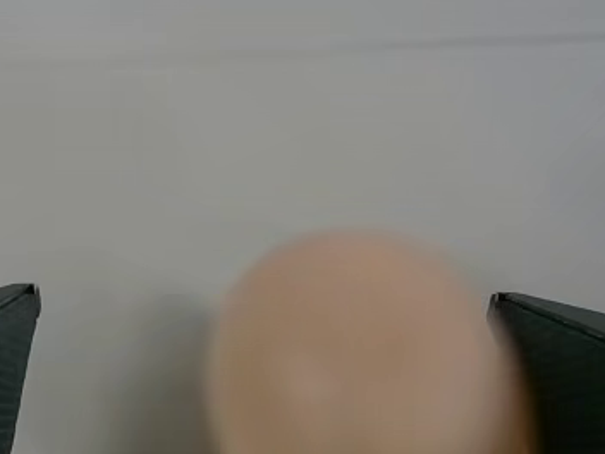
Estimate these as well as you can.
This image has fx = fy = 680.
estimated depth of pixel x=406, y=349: 9.4 centimetres
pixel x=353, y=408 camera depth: 8.7 centimetres
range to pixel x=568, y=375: 8.3 centimetres
